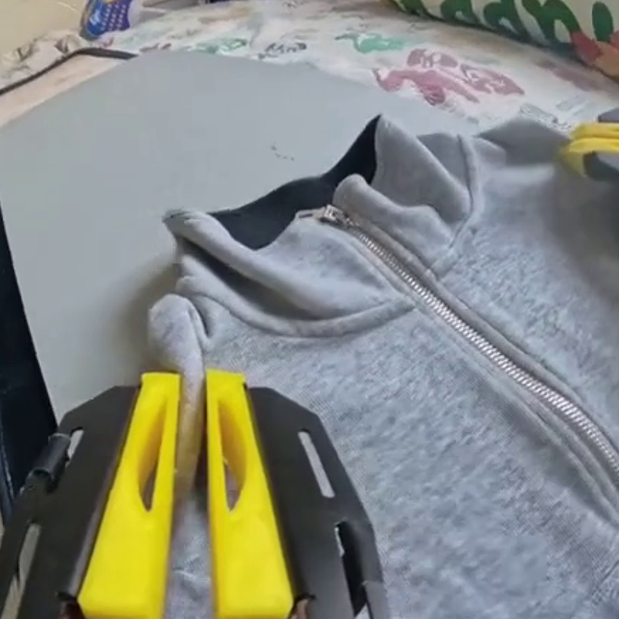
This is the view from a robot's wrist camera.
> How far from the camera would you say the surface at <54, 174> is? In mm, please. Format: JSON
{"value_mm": 530}
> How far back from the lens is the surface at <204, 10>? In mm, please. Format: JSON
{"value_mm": 1447}
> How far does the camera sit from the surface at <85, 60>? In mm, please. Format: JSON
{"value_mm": 1147}
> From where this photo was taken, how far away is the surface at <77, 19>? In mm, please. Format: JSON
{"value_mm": 1475}
